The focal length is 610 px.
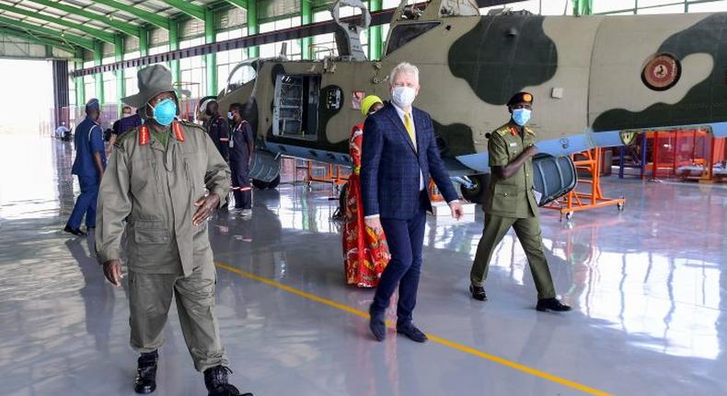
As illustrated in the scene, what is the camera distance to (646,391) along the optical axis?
3.64 m

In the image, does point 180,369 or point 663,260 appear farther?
point 663,260

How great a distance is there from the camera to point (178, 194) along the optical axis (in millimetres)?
3348

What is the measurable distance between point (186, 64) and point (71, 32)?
16.6m

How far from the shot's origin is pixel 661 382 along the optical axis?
3.77m

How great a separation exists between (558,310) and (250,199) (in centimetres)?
677

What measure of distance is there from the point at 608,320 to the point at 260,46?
2842 cm

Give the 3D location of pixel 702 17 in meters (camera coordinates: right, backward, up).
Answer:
(3.59, -6.50, 1.91)

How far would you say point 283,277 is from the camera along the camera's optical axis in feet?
20.8

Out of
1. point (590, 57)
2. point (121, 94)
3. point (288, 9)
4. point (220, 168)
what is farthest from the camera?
point (121, 94)

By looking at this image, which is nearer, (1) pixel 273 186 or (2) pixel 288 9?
(1) pixel 273 186

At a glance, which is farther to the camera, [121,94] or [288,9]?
[121,94]

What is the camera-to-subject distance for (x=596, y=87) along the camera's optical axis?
22.5 feet

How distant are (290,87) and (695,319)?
718 centimetres

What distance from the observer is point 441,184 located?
4.51 metres

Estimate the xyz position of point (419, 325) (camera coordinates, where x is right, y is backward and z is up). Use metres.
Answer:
(0.44, -4.88, -1.01)

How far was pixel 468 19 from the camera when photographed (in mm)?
7691

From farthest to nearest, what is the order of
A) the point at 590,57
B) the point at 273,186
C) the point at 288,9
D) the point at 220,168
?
the point at 288,9 → the point at 273,186 → the point at 590,57 → the point at 220,168

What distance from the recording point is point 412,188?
4.24 metres

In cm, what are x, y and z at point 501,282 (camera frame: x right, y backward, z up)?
(138, -611, -84)

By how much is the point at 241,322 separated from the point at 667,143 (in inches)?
646

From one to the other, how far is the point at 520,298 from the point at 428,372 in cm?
193

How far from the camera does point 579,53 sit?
6.95 metres
